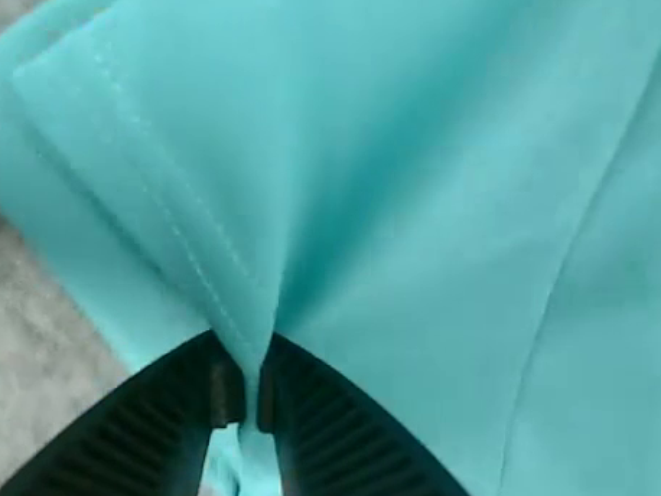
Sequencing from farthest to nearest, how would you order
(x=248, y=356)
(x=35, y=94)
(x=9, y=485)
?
(x=248, y=356), (x=35, y=94), (x=9, y=485)

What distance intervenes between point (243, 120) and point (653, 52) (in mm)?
67

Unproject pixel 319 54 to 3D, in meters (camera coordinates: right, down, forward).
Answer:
(-0.002, -0.031, 0.102)

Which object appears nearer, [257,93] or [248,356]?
[257,93]

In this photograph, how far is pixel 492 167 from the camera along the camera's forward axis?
117 mm

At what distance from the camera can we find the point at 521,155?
0.116m

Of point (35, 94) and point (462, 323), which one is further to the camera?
point (462, 323)

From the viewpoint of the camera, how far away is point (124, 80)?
103 mm

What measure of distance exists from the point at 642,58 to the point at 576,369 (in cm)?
7.0

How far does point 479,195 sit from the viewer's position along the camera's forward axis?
0.120m

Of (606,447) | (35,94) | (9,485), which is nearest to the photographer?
(9,485)

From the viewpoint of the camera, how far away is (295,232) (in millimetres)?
122

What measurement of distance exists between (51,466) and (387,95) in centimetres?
7.5

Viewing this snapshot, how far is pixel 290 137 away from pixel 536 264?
5.6cm

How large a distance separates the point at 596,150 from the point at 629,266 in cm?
2.8

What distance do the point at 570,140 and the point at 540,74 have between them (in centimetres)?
1.4

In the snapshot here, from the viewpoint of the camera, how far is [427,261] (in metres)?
0.128

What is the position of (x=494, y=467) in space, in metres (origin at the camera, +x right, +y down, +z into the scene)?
(0.040, 0.054, 0.164)

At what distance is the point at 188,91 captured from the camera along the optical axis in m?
0.105

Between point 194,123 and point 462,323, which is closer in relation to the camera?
point 194,123

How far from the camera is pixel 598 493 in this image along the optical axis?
170 millimetres

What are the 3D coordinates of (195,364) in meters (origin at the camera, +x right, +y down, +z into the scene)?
(-0.024, 0.021, 0.115)

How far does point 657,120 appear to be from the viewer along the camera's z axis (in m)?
0.114
